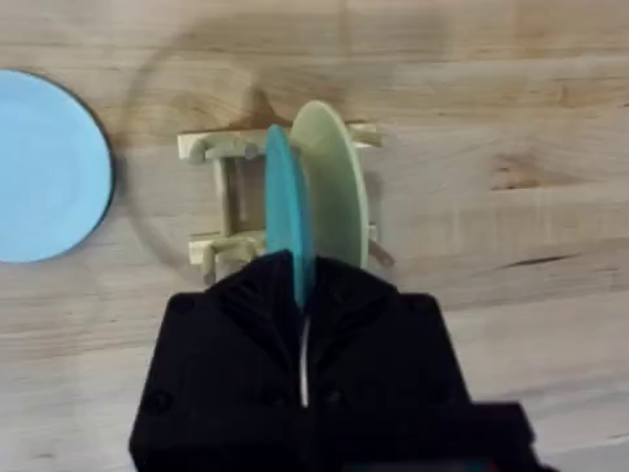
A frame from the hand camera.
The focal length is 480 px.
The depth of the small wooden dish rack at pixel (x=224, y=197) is 31.0 centimetres.
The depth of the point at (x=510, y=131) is 34.6 centimetres.
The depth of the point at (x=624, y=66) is 35.2 centimetres.
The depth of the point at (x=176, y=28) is 28.6 centimetres.
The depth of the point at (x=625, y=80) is 35.4 centimetres.
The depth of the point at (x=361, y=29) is 30.8 centimetres.
